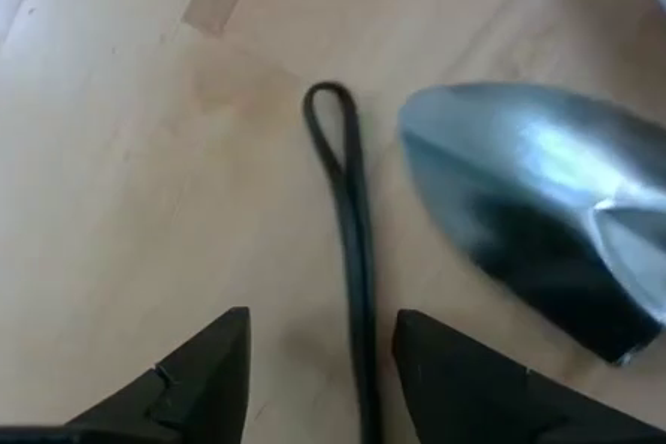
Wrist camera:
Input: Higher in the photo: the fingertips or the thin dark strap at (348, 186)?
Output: the thin dark strap at (348, 186)
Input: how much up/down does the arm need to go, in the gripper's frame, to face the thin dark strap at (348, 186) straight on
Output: up by 3.0 cm
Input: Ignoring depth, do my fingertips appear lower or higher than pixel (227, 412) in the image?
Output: higher
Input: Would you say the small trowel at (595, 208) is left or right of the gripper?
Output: right
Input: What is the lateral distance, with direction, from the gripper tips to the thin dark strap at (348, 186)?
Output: right by 0.5 cm
